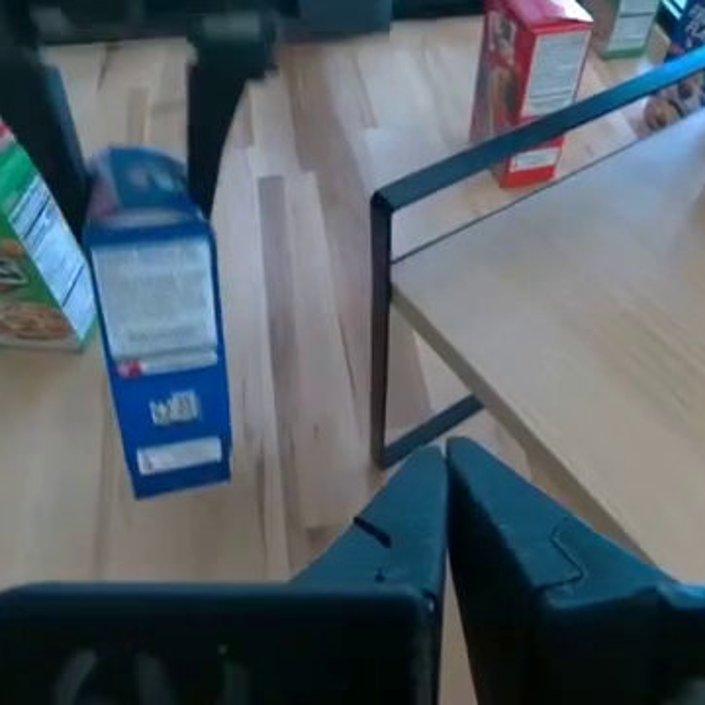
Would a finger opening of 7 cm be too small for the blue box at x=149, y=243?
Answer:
nope
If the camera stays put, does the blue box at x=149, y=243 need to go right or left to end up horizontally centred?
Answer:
right
